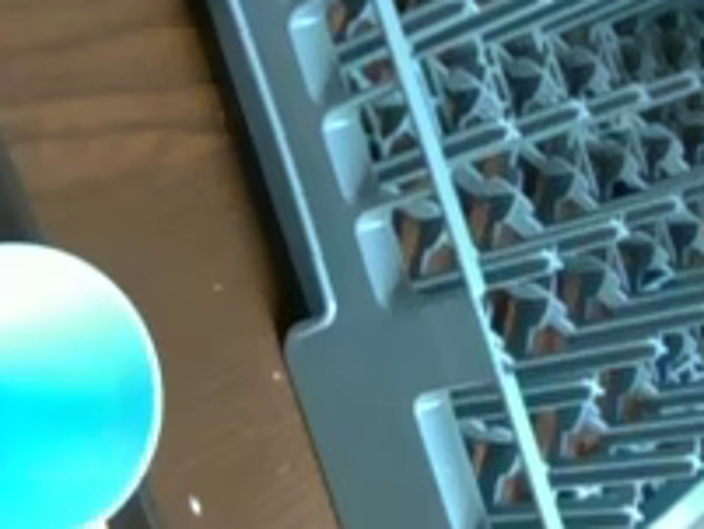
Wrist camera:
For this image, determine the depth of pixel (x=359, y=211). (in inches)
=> I'd say 16.6 inches.
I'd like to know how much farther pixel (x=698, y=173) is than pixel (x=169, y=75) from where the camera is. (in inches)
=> By about 3.9 inches.
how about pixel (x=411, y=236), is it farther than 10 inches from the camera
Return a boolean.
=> true
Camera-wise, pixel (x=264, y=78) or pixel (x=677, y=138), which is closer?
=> Pixel (x=264, y=78) sits closer.
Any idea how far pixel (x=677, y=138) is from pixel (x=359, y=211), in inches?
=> 13.2 inches or so.
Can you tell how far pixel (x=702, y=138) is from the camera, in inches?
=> Estimated at 27.3 inches.
